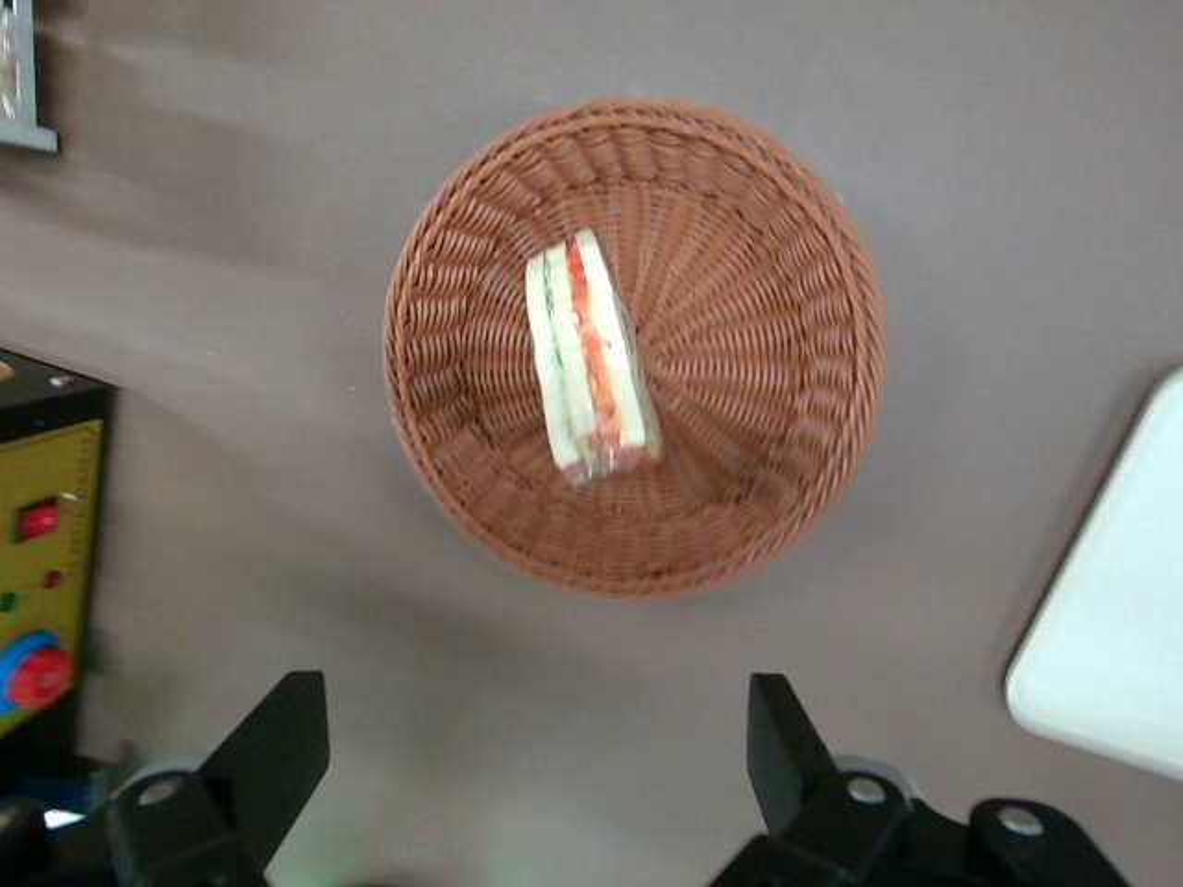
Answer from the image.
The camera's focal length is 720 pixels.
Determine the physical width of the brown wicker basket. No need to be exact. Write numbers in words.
two hundred ninety-two millimetres
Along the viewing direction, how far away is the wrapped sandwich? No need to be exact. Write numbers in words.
three hundred sixty-three millimetres
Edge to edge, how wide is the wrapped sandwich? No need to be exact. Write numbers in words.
fifty-six millimetres
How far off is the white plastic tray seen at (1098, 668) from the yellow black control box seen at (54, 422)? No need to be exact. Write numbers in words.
seven hundred twenty-six millimetres
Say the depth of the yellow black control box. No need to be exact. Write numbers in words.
four hundred seventy-five millimetres
